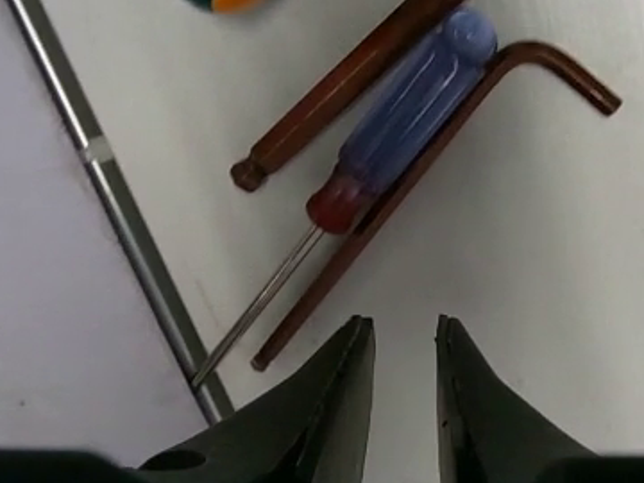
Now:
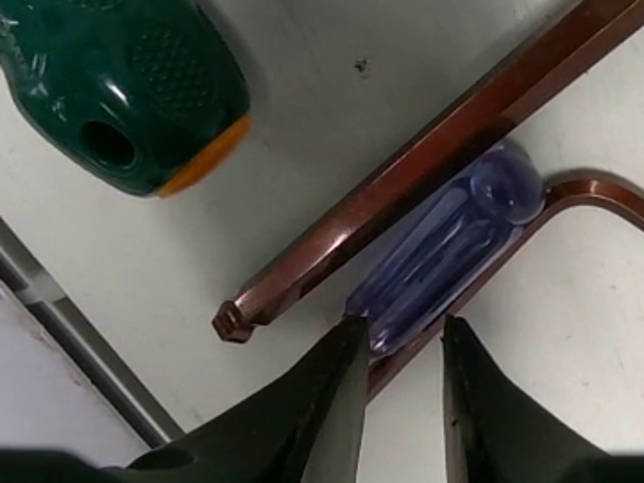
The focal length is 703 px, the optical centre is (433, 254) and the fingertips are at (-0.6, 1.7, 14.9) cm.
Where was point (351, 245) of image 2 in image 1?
[349, 91]
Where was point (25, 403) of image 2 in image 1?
[58, 262]
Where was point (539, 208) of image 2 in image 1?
[490, 51]
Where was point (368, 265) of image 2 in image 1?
[361, 112]
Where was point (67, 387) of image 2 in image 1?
[98, 240]
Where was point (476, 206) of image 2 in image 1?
[443, 44]
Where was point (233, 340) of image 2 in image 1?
[245, 188]
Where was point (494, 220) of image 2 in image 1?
[459, 55]
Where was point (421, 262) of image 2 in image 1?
[401, 105]
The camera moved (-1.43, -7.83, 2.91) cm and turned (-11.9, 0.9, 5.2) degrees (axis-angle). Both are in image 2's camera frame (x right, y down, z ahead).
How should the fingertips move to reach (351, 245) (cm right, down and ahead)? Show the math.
In image 1: (349, 91)
Lens distortion: small
With the camera's turn undone = (349, 91) rotated by (11.9, -0.9, -5.2) degrees = (309, -64)
Shift in y = -64 − 245 = -309 px
Pixels from centre = -64 − 254 = -318 px
Depth = (focal length × move down − pixels from centre × move ahead) ÷ shift = (703 × (-7.83) − (-318) × 2.91) ÷ (-309) = (-5504.49 − (-925.38)) ÷ (-309) = -4579.11 ÷ (-309) = 14.8 cm
Right of the camera = (x − centre x) × depth ÷ focal length = (351 − 433) × 14.8 ÷ 703 = -1.7 cm
Down from the camera = (y − centre y) × depth ÷ focal length = (245 − 254) × 14.8 ÷ 703 = -0.2 cm
From the fingertips = (right, down, depth) − fingertips = (-1.7, -0.2, 14.8) − (-0.6, 1.7, 14.9) = (-1.1, -1.9, -0.1) cm
Is that point where the fingertips would close? maybe
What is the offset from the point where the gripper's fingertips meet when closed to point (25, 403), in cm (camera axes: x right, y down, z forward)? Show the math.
In image 1: (58, 262)
Lens distortion: small
With the camera's turn undone = (58, 262) rotated by (11.9, -0.9, -5.2) degrees = (34, 150)
Shift in y = 150 − 403 = -253 px
Pixels from centre = 150 − 254 = -104 px
Depth = (focal length × move down − pixels from centre × move ahead) ÷ shift = (703 × (-7.83) − (-104) × 2.91) ÷ (-253) = (-5504.49 − (-302.64)) ÷ (-253) = -5201.85 ÷ (-253) = 20.6 cm
Right of the camera = (x − centre x) × depth ÷ focal length = (25 − 433) × 20.6 ÷ 703 = -12.0 cm
Down from the camera = (y − centre y) × depth ÷ focal length = (403 − 254) × 20.6 ÷ 703 = 4.4 cm
From the fingertips = (right, down, depth) − fingertips = (-12.0, 4.4, 20.6) − (-0.6, 1.7, 14.9) = (-11.4, 2.7, 5.7) cm
Is that point where the fingertips would close? no
